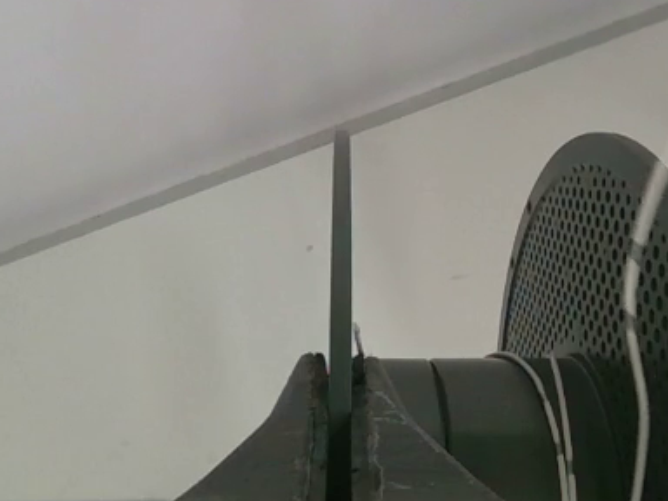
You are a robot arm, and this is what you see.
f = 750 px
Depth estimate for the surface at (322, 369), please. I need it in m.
0.135 m
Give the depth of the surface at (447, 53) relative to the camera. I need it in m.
0.662 m
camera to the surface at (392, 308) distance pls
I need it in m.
0.557 m
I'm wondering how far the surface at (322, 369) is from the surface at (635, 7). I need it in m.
0.637 m
